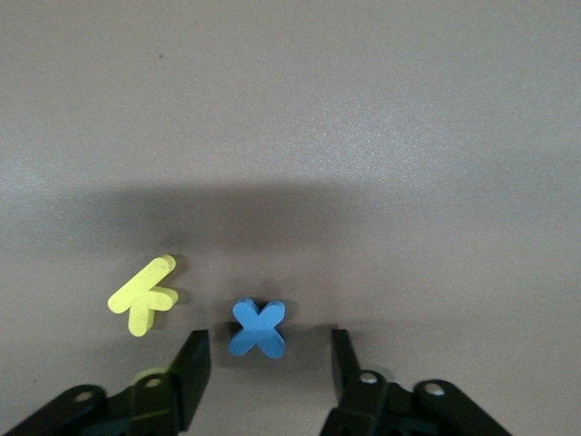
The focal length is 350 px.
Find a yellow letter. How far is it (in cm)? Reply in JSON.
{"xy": [143, 295], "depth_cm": 15.1}
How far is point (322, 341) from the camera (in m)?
0.160
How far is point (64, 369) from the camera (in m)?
0.161
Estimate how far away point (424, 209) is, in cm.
15.4
